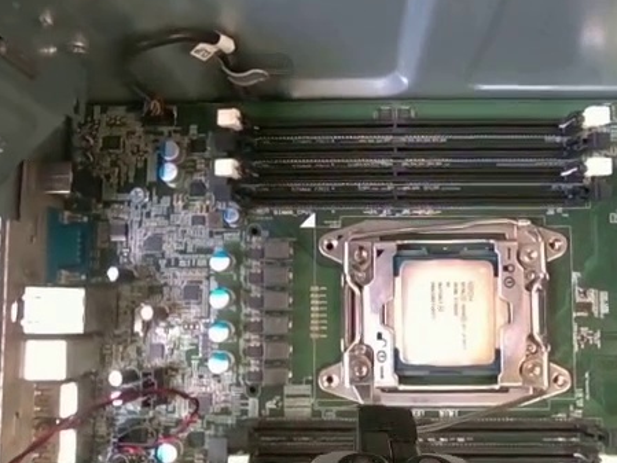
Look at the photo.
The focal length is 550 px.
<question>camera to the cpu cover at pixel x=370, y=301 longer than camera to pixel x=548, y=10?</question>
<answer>yep</answer>
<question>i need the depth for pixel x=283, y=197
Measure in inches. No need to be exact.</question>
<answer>Roughly 9 in.</answer>
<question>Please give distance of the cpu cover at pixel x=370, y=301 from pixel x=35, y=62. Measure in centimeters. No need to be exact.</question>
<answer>That's roughly 14 cm.</answer>
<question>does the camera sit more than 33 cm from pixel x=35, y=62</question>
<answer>nope</answer>
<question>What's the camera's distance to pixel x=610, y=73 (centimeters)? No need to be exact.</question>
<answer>21 cm or so.</answer>
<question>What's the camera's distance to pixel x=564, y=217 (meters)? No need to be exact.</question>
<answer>It's about 0.22 m away.</answer>
